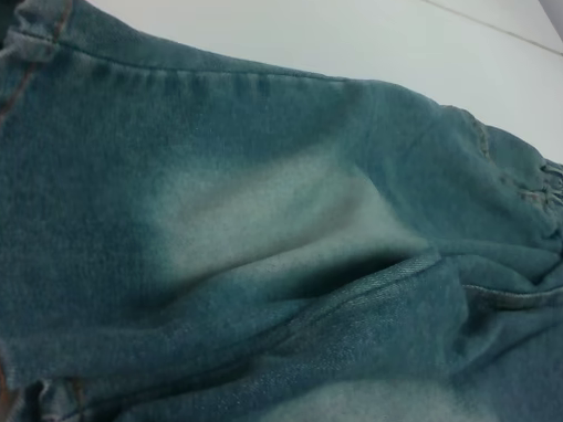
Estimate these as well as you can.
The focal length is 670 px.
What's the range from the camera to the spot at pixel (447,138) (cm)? About 45.0 cm.
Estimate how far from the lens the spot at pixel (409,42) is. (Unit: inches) Depth: 21.6 in.
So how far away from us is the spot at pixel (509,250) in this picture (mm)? Somewhere near 428 mm.
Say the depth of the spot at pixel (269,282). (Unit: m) Somewhere near 0.274 m.
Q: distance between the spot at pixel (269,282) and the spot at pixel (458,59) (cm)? approx 40.1 cm
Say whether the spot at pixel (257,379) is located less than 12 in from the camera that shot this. yes
